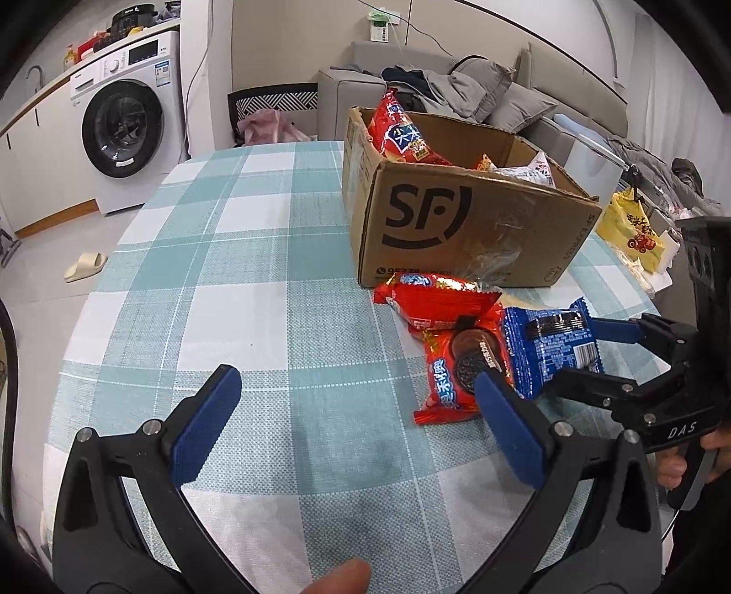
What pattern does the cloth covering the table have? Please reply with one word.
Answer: Checked
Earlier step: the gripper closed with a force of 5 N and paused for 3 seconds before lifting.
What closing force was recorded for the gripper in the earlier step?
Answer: 5 N
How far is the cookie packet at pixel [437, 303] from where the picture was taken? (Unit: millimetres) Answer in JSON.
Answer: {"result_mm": 190}
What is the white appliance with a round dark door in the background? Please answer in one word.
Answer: Washer
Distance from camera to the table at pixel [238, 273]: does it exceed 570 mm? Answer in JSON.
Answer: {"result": false}
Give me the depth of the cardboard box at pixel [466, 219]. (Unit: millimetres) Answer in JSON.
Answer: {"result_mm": 218}
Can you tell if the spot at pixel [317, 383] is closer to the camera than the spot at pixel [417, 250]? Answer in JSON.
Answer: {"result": true}
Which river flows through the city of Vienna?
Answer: The Danube
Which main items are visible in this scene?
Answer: A table with a cloth, a cardboard box, several snack packets, a washing machine, a sofa and gripper jaws are visible.
